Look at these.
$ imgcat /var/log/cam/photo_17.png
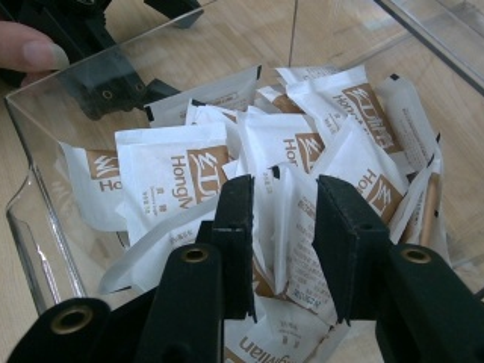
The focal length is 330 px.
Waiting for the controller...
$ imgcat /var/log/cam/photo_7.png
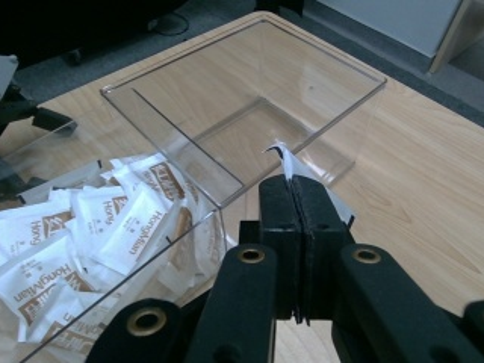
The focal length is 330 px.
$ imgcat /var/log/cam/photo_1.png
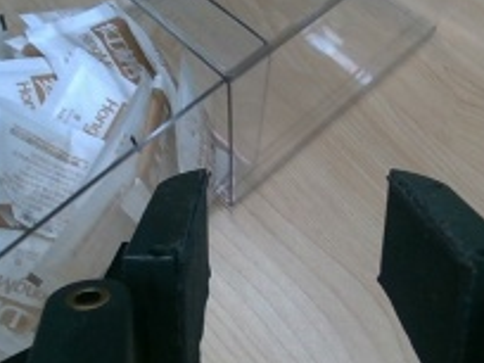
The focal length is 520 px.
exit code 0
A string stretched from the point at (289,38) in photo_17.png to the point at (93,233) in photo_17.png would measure 21 centimetres.
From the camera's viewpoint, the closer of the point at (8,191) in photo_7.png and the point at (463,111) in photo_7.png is the point at (8,191) in photo_7.png.
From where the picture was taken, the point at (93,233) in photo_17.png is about 13 centimetres away.
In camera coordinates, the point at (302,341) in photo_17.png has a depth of 12 centimetres.
